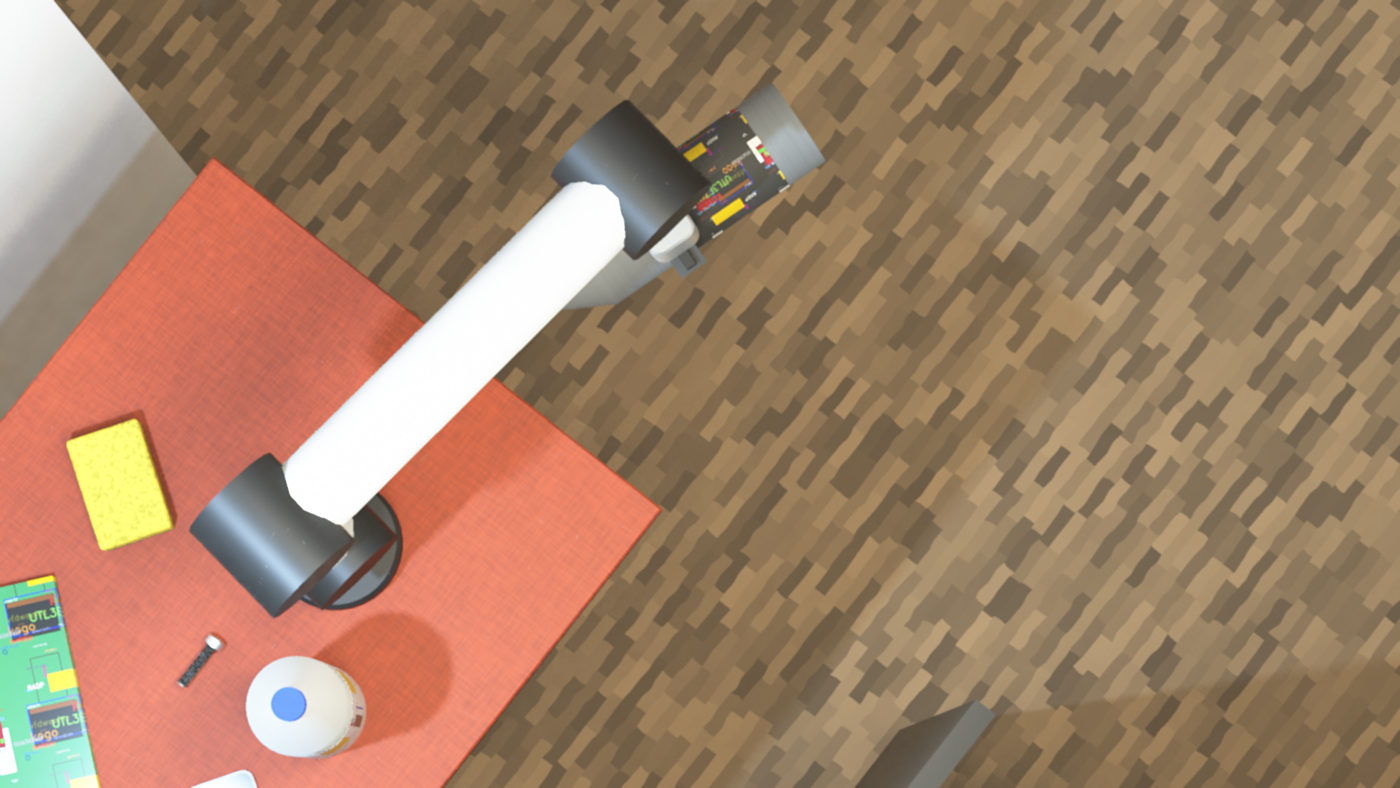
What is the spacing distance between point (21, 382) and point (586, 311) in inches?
25.40

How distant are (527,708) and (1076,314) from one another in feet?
2.532

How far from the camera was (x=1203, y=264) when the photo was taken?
512.6 cm

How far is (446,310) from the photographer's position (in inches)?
149.35

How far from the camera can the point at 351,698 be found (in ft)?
13.179

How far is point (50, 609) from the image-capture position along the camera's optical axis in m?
4.169

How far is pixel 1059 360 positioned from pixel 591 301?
113.8cm

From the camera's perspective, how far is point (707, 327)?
16.801 ft

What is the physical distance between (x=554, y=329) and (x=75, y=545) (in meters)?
1.041

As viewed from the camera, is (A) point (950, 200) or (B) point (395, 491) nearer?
(B) point (395, 491)

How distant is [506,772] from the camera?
16.651 feet

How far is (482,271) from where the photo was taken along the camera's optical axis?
380.8 centimetres

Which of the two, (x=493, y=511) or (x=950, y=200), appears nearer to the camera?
(x=493, y=511)

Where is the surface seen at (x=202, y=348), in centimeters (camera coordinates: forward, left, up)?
(421.0, 46.8, 4.3)

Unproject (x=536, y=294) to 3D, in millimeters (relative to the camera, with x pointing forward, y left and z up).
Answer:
(3794, 139, 84)

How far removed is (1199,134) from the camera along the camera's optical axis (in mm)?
5140

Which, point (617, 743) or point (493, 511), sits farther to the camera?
point (617, 743)
